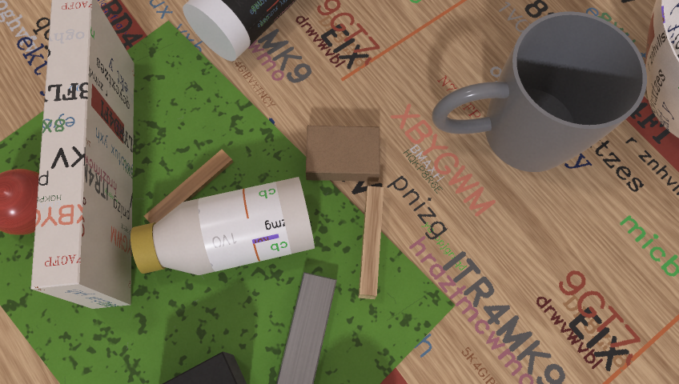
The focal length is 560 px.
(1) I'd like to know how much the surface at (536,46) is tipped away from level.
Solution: approximately 87°
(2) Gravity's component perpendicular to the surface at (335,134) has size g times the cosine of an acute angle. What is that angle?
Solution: approximately 0°
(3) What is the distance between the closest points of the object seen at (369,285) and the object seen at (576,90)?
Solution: approximately 0.053 metres
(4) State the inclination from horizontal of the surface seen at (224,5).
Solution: approximately 17°
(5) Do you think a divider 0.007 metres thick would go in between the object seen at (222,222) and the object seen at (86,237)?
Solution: yes
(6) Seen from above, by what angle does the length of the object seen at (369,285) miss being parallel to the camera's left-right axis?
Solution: approximately 85°
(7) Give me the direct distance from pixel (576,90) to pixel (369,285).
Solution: approximately 0.203 metres
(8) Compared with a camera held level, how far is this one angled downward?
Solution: approximately 71°
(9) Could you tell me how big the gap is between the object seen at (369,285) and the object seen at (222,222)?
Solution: approximately 0.031 metres
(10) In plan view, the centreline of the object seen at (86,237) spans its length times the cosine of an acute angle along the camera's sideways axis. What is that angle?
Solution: approximately 84°
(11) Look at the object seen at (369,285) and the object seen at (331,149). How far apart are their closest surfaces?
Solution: approximately 0.009 metres
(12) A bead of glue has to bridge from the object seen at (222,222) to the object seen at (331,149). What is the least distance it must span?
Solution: approximately 0.010 metres
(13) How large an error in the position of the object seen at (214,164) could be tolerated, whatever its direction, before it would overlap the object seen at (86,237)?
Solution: approximately 0.009 metres
